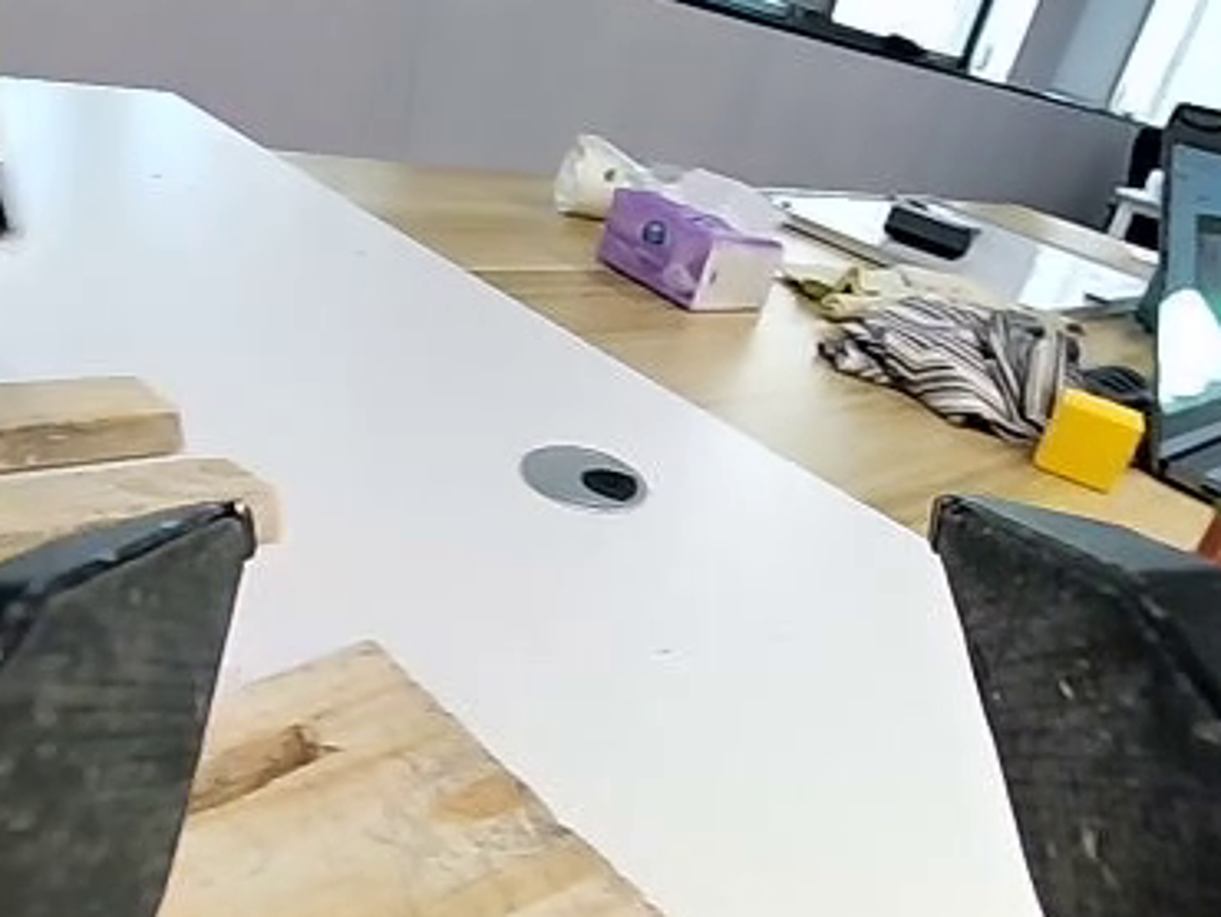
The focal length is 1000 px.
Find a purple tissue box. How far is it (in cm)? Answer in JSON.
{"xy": [678, 249], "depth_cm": 82.0}
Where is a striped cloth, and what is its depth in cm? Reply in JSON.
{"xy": [978, 364], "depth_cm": 73.2}
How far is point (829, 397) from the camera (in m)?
0.71
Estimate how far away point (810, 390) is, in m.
0.71
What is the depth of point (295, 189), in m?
0.82
